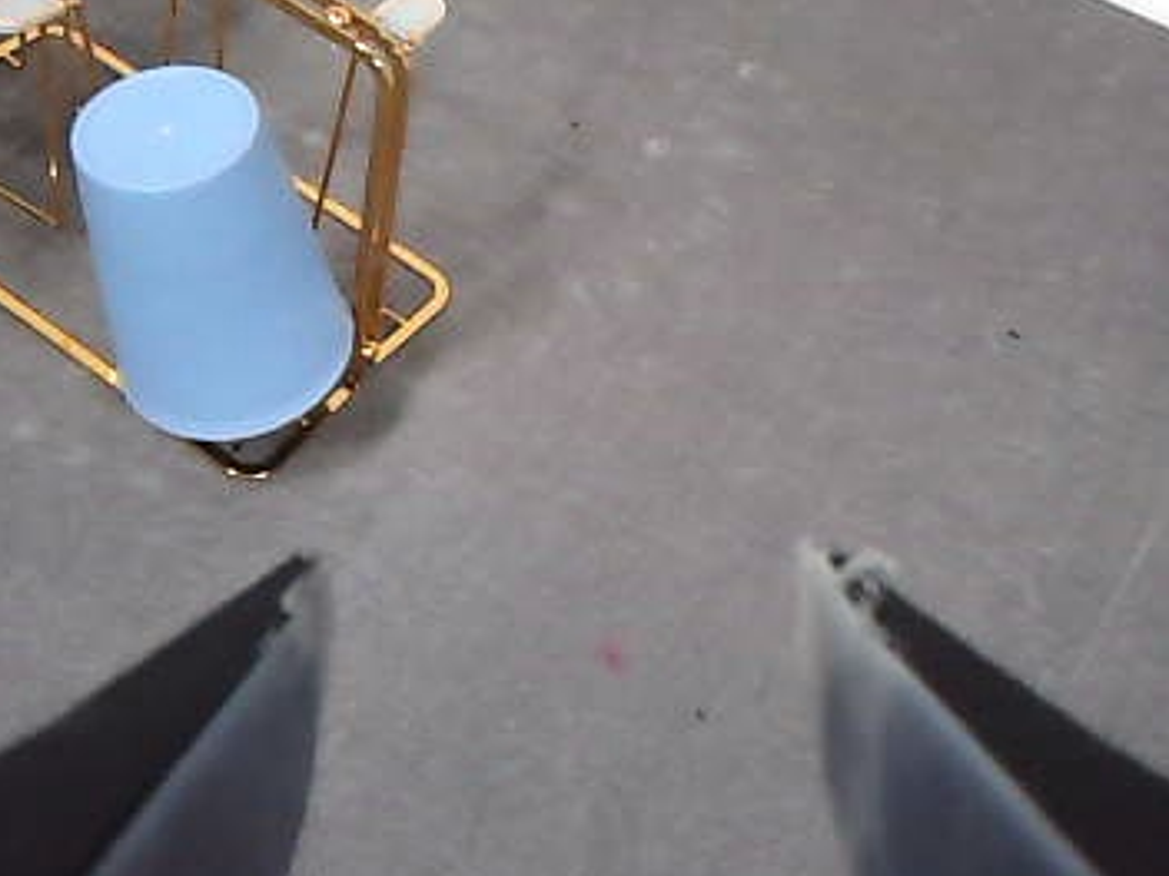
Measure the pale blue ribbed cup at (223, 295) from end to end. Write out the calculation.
Actual size ~ 12.3 cm
Opposite edges: (167, 69), (258, 436)
Apparent size = sqrt((258 - 167)**2 + (436 - 69)**2) = 378 px
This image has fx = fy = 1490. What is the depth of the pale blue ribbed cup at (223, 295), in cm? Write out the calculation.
Distance = focal length * actual size / apparent size = 1490 * 12.3 / 378 = 48.5 cm
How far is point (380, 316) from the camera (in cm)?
57.8
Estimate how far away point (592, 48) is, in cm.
72.8
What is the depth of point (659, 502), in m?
0.574
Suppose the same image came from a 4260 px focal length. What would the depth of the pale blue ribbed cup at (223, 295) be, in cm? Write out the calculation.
Distance = focal length * actual size / apparent size = 4260 * 12.3 / 378 = 138.6 cm
